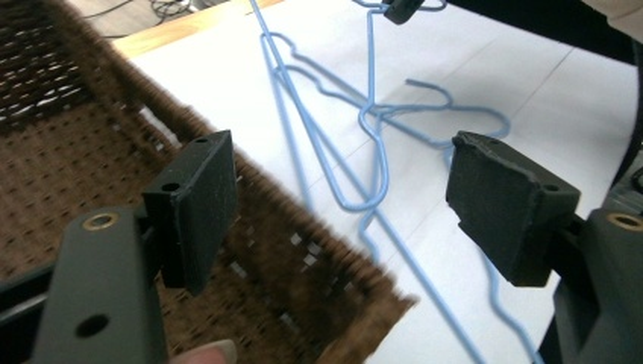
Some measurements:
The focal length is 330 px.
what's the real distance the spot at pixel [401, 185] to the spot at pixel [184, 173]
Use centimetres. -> 23.9 centimetres
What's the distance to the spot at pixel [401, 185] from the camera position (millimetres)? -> 296 millimetres
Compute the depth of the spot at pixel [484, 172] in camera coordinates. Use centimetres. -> 9.3 centimetres
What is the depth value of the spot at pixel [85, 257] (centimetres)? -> 6.1 centimetres
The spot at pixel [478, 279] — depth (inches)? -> 9.5 inches
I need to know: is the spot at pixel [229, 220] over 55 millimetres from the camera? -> Yes
